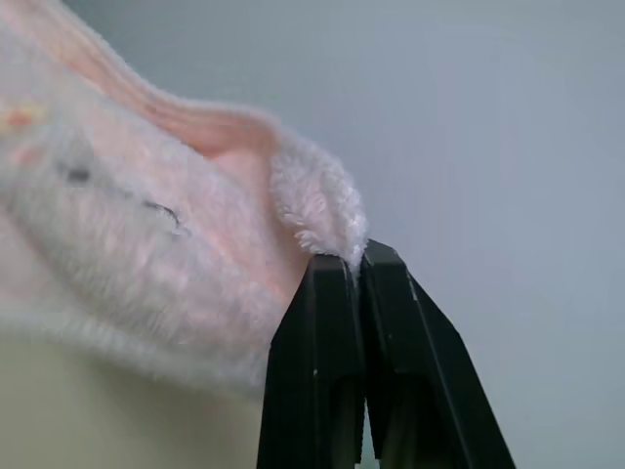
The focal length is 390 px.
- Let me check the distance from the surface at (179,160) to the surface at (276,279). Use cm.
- 5.1 centimetres
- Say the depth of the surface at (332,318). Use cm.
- 6.8 centimetres
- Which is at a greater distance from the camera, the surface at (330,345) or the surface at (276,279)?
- the surface at (276,279)
